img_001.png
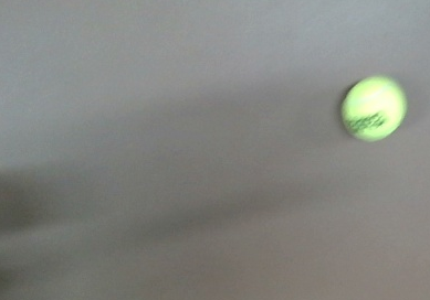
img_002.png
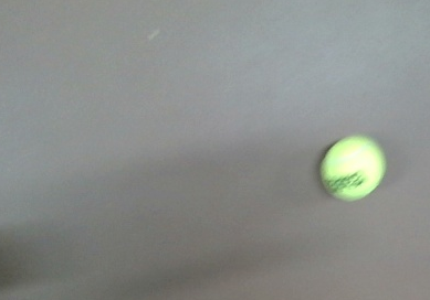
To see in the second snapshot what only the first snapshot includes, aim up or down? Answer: down
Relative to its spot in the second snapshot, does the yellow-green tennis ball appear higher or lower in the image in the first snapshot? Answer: higher
